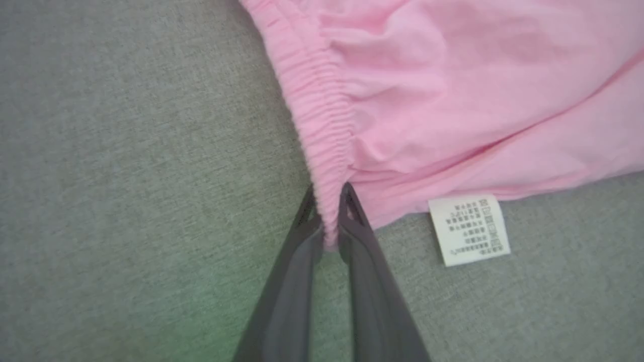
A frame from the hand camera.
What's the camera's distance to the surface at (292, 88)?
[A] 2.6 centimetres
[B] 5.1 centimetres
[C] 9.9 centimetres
[C] 9.9 centimetres
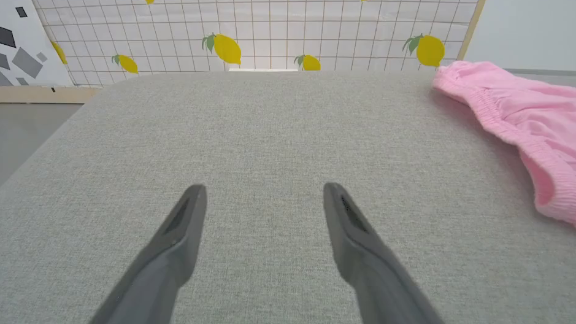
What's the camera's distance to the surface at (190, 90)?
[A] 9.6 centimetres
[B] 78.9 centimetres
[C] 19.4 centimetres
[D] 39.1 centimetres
[D] 39.1 centimetres
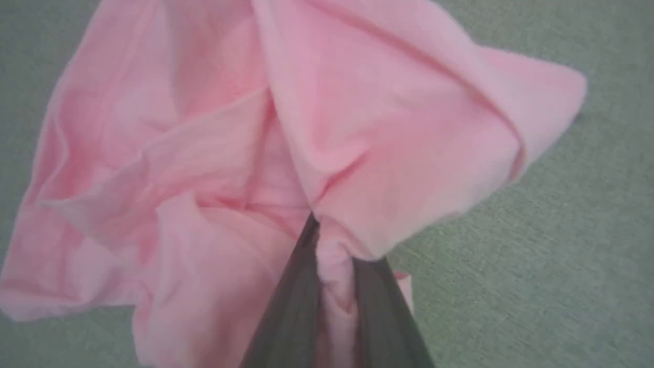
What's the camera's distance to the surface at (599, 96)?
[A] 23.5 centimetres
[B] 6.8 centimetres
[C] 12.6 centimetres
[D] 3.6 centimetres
[C] 12.6 centimetres
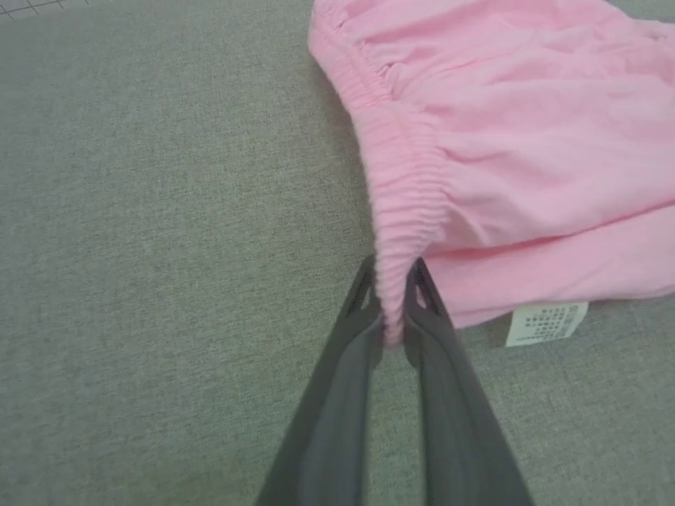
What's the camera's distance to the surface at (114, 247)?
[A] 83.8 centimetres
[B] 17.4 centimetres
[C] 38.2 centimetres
[B] 17.4 centimetres
